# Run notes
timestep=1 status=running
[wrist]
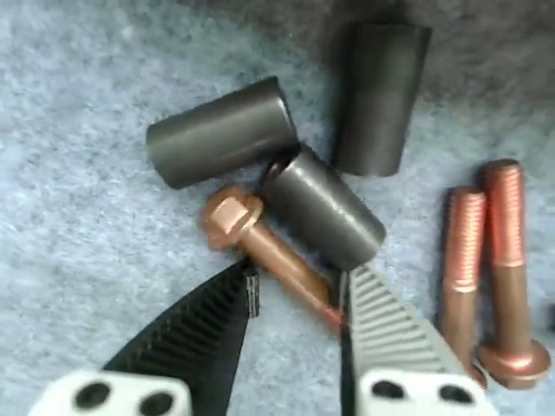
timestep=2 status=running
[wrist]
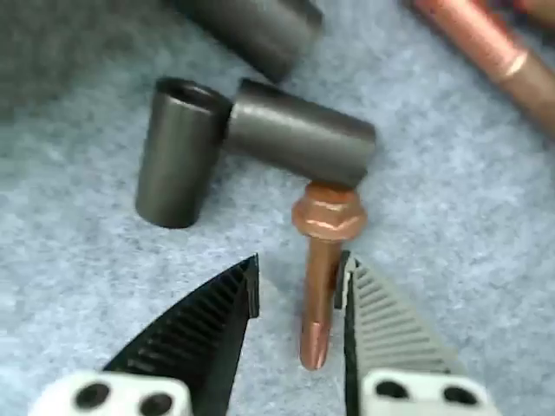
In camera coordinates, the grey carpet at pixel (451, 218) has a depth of 4 inches.
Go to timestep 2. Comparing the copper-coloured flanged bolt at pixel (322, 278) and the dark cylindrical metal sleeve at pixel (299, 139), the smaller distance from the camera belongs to the dark cylindrical metal sleeve.
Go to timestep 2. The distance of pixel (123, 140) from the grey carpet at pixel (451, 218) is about 4 inches.
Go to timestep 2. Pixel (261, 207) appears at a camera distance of 4 inches.
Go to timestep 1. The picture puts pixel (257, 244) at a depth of 4 inches.
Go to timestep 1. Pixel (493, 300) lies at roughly 5 inches from the camera.
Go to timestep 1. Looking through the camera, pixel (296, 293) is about 5 inches away.
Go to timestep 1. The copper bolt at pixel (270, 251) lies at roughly 4 inches from the camera.
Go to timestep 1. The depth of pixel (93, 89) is 4 inches.
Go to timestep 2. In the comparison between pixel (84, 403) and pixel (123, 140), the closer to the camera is pixel (84, 403).
